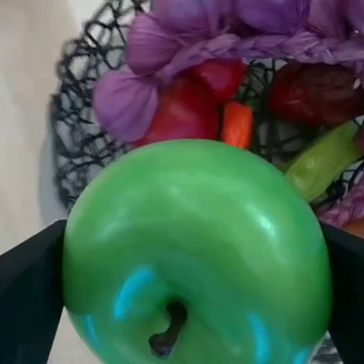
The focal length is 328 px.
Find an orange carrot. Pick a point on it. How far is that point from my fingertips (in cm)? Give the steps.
Where the fingertips would meet: at (178, 235), depth ≈ 10.9 cm
Orange carrot: at (236, 125), depth ≈ 26.8 cm
Ahead = object depth − fingertip depth = 26.8 − 10.9 = 15.9 cm
Right of the fingertips ≈ 6.4 cm
Down from the fingertips ≈ -6.4 cm
Distance = √(ahead² + right² + down²) = √(15.9² + 6.4² + (-6.4)²) = 18.3 cm
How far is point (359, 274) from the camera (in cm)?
7.1
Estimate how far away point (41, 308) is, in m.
0.081
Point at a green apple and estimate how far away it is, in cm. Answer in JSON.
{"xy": [198, 254], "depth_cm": 7.5}
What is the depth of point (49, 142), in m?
0.344
